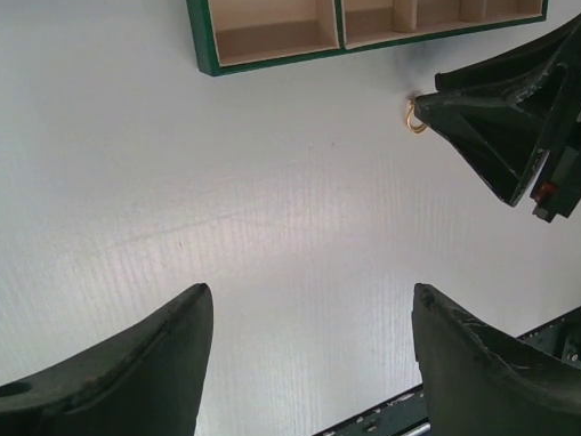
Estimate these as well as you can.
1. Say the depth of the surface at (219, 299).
297 millimetres.
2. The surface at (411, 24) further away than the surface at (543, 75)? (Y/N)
Y.
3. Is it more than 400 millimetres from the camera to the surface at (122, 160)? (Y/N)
N.
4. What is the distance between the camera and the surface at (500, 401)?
75 millimetres.
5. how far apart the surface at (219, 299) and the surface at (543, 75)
207 millimetres.
